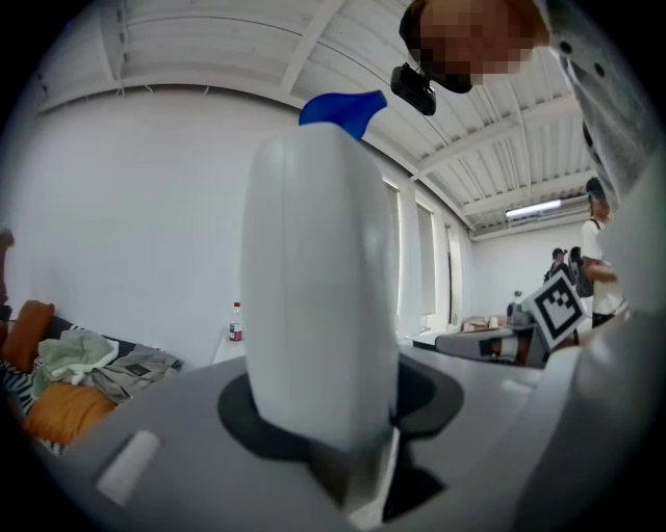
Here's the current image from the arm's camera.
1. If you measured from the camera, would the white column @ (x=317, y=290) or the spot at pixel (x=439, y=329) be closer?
white column @ (x=317, y=290)
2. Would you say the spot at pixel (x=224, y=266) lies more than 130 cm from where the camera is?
No.
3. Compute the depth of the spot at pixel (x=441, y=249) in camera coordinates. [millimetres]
2391
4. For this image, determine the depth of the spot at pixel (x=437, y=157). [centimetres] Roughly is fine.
159
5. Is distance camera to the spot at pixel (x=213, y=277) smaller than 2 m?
Yes.
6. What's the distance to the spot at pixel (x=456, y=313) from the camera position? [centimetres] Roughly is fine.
259
